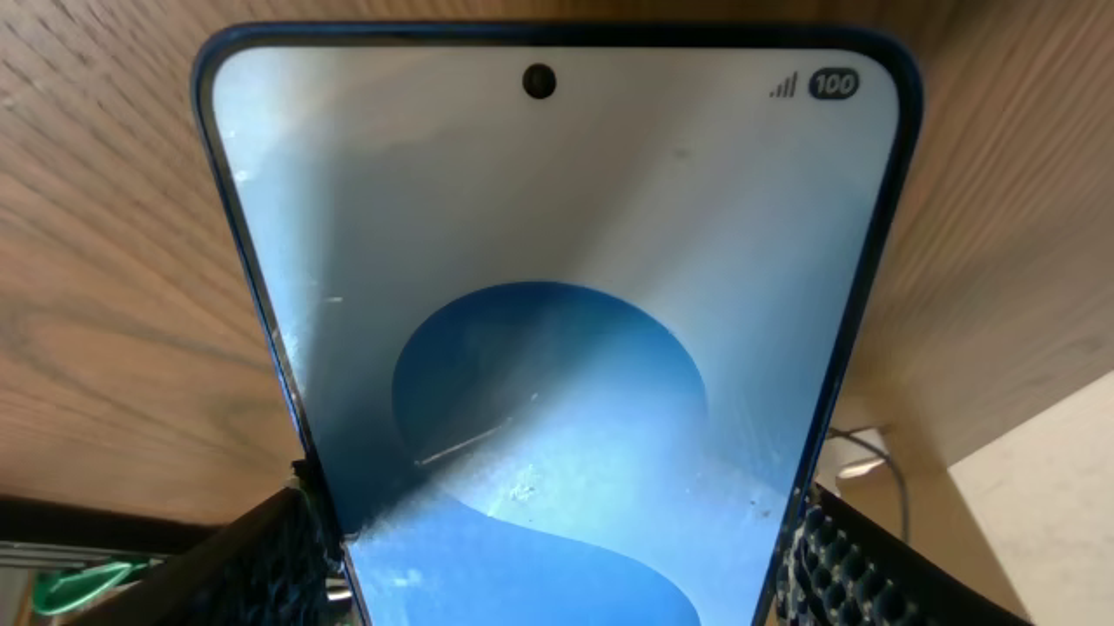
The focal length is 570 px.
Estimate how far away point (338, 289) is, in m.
0.071
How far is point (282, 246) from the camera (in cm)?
6.9
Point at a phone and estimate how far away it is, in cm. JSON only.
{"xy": [563, 211], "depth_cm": 6.5}
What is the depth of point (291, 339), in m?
0.075
